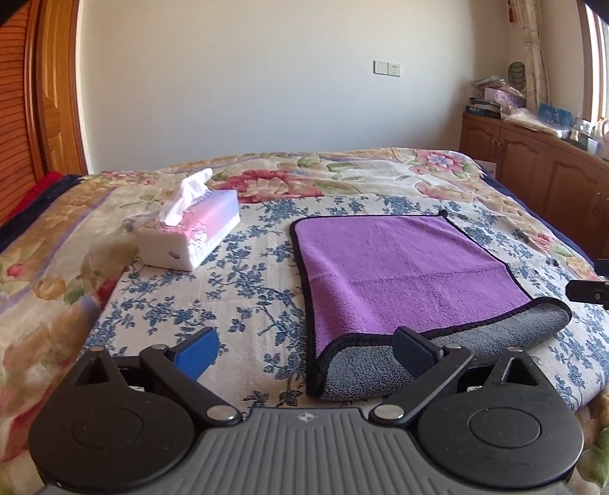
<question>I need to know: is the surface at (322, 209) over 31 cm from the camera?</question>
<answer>yes</answer>
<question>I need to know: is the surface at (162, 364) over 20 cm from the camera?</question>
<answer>no</answer>
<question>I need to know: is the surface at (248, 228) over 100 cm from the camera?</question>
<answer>no</answer>
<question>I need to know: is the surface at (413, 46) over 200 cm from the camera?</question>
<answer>no</answer>
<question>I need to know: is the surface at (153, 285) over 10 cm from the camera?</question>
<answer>yes</answer>
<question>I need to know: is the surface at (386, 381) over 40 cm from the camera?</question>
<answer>no</answer>
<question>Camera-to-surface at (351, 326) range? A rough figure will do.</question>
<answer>roughly 21 cm</answer>
